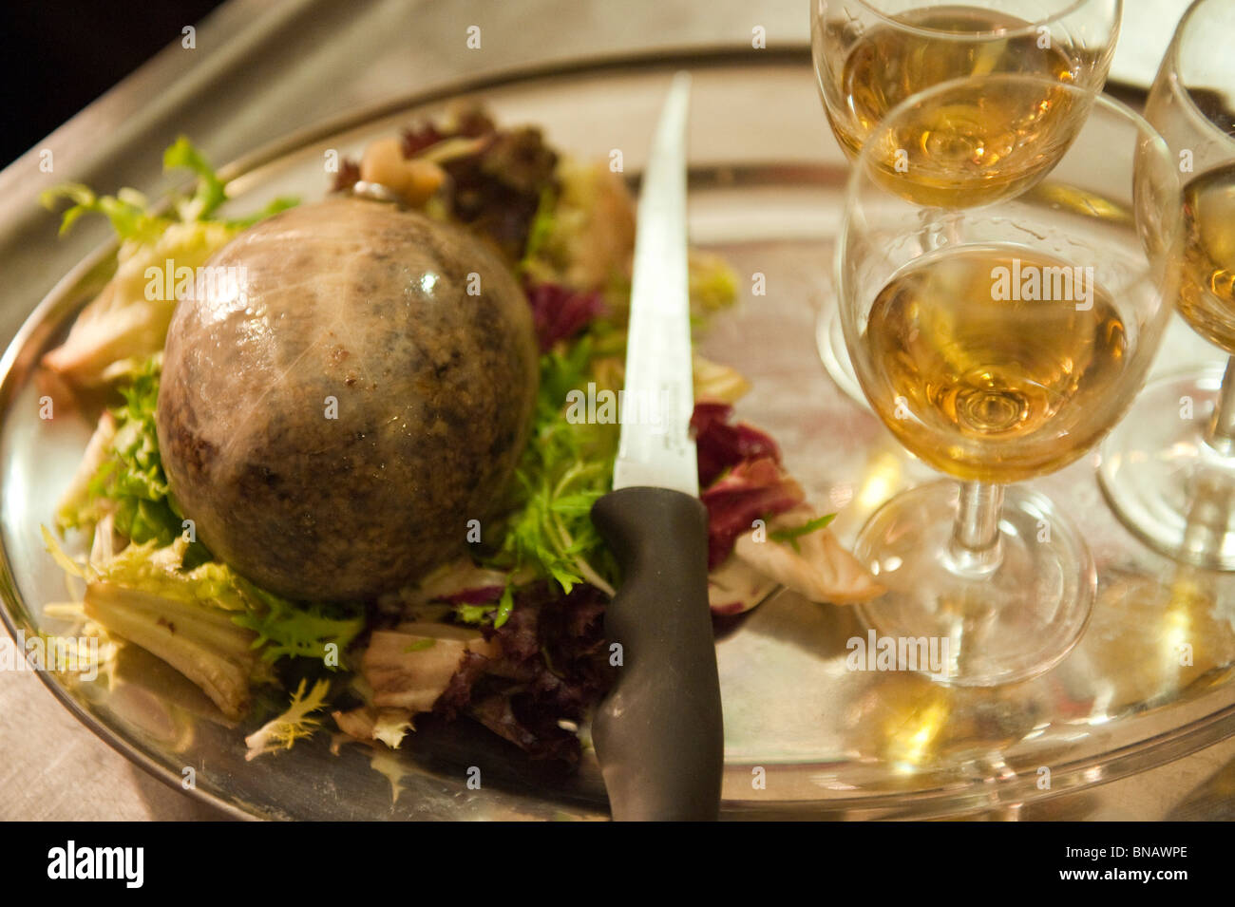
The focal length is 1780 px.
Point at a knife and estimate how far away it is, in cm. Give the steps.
Location: (659, 530)
Opposite edges: (659, 820), (678, 73)
Size in the image = √((678 − 659)² + (820 − 73)²) = 747 px
True size ≈ 18.2 cm
Distance from the camera = focal length × true size / size in the image = 1780 × 18.2 / 747 = 43.4 cm
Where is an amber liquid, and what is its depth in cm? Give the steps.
Location: (995, 362)
Opposite edges: (865, 345), (1120, 374)
Size in the image = √((1120 − 865)² + (374 − 345)²) = 257 px
True size ≈ 6.1 cm
Distance from the camera = focal length × true size / size in the image = 1780 × 6.1 / 257 = 42.2 cm
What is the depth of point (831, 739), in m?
0.45
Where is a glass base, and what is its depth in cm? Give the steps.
Location: (977, 600)
Opposite edges: (856, 556), (1088, 613)
Size in the image = √((1088 − 856)² + (613 − 556)²) = 239 px
True size ≈ 6.4 cm
Distance from the camera = focal length × true size / size in the image = 1780 × 6.4 / 239 = 47.7 cm
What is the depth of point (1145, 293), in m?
0.39
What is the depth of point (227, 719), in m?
0.45
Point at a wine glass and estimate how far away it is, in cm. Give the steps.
Location: (999, 355)
Opposite edges: (964, 681), (1029, 79)
Size in the image = √((1029 − 964)² + (681 − 79)²) = 605 px
True size ≈ 14.4 cm
Distance from the camera = focal length × true size / size in the image = 1780 × 14.4 / 605 = 42.4 cm
